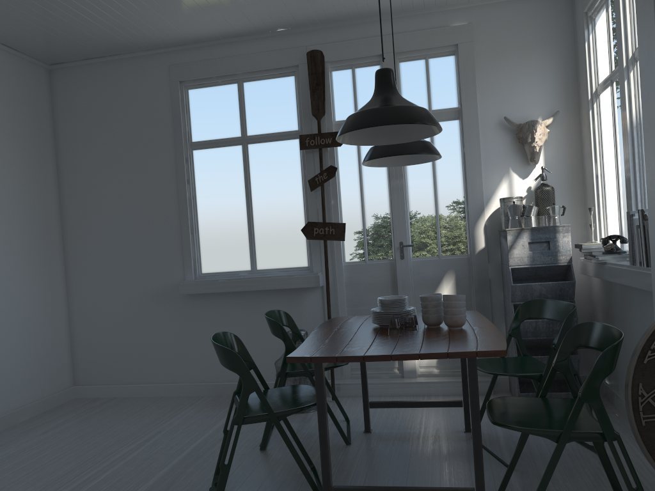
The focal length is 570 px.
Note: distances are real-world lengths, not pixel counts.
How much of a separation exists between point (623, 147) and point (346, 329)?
2.36 m

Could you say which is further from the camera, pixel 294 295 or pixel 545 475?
pixel 294 295

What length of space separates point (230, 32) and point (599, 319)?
4.42 meters

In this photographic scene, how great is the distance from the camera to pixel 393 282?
221 inches

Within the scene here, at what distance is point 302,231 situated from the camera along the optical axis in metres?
5.49

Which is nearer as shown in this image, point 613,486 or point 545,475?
point 545,475

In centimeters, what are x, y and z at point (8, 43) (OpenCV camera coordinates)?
(-311, -207, 552)

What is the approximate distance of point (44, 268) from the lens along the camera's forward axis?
5.95m

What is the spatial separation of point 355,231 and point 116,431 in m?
2.87

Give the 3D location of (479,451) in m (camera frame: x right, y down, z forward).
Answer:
(0.74, 0.95, 2.76)

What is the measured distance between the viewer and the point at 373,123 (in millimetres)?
3196

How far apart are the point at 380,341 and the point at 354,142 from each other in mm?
1341

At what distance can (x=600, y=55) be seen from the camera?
470cm

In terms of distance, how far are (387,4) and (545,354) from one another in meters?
3.46

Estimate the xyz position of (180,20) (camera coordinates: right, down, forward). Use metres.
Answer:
(-1.37, -2.19, 5.28)

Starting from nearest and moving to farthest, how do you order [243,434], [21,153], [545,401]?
[545,401] < [243,434] < [21,153]

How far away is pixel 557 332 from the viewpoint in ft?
15.3

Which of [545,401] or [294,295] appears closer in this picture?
[545,401]

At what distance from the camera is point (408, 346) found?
118 inches

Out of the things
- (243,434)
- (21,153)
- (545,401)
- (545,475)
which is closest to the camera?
(545,475)

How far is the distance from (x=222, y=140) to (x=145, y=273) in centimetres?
165

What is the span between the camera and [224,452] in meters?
3.10

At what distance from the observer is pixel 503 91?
5.31 meters
